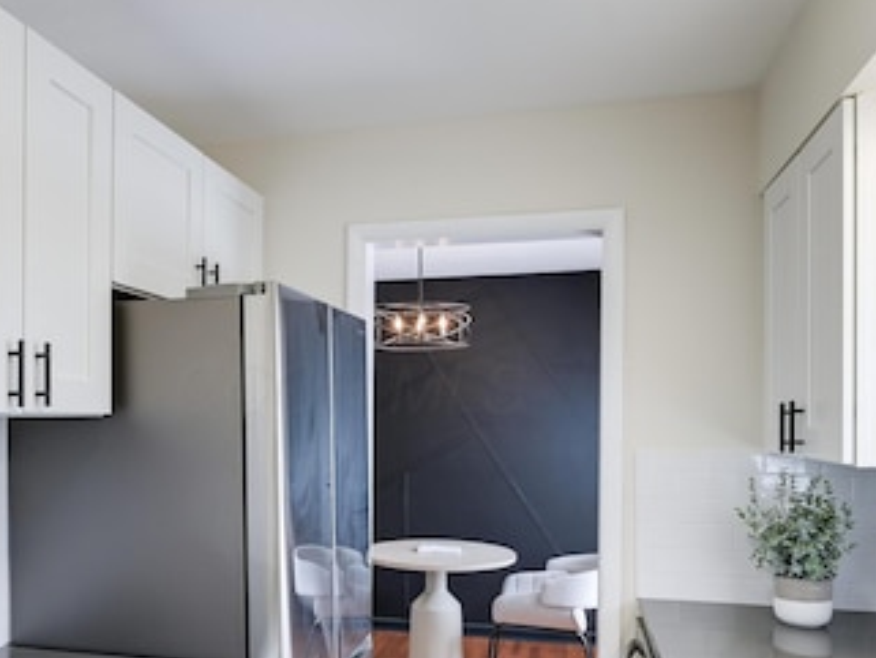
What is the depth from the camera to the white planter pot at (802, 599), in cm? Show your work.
Edges: (770, 602), (833, 602)
Physical span across the view ~ 16.9 cm
Span in the image = 833 - 770 = 63 px
Focal length ~ 810 px
Depth = focal length * physical span / span in the image = 810 * 16.9 / 63 = 217.3 cm
